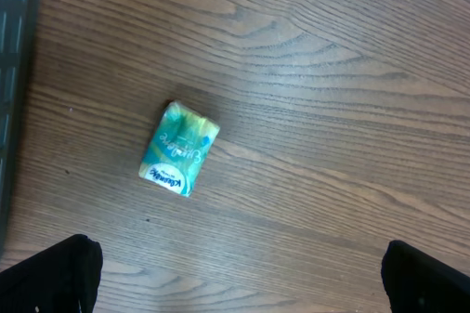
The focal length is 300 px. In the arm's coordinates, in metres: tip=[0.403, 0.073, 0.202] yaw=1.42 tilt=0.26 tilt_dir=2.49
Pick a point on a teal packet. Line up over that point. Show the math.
Teal packet: pixel (186, 133)
Spot straight below the gripper: (211, 138)
Error right in the image ≈ -0.022 m
Error up in the image ≈ 0.006 m
Image right, in the arm's axes = (cos(yaw), sin(yaw)) = (cos(1.42), sin(1.42)) = (0.150, 0.989)
Image up, in the arm's axes = (-sin(yaw), cos(yaw)) = (-0.989, 0.150)
Move = error right × image right + error up × image up = -0.022 × (0.150, 0.989) + 0.006 × (-0.989, 0.150) = (-0.009, -0.021) m
New position = tip + move = (0.403, 0.073) + (-0.009, -0.021) = (0.394, 0.052) m
Length of the move = √((-0.009)² + (-0.021)²) = 0.023 m
Lined up already (within 0.02 m)? 0.023 ≥ 0.02, so no
